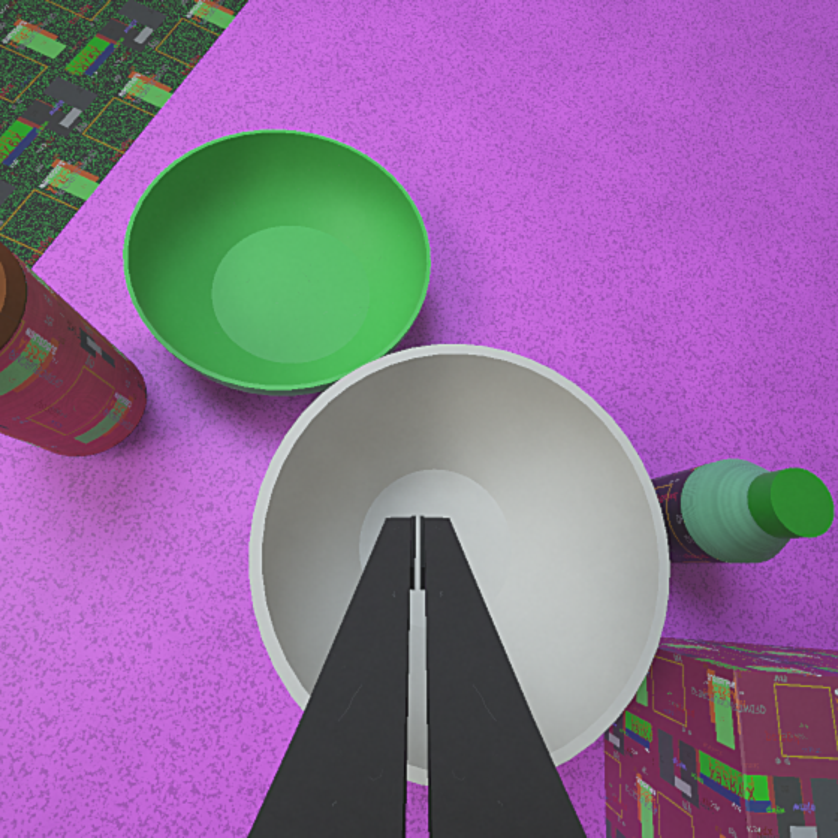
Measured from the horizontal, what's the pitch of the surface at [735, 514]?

60°

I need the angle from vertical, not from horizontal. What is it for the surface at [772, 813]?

90°

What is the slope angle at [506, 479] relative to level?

54°

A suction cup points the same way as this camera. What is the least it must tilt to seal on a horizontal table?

18°

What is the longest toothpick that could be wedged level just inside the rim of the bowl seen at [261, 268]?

6 in

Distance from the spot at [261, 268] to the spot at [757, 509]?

12 in

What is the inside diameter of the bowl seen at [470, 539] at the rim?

7 in

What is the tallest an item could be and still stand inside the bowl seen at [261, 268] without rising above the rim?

2 in

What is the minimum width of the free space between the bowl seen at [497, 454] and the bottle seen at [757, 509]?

1 in

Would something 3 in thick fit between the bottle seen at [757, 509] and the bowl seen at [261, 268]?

yes

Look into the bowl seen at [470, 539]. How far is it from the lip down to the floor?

3 in

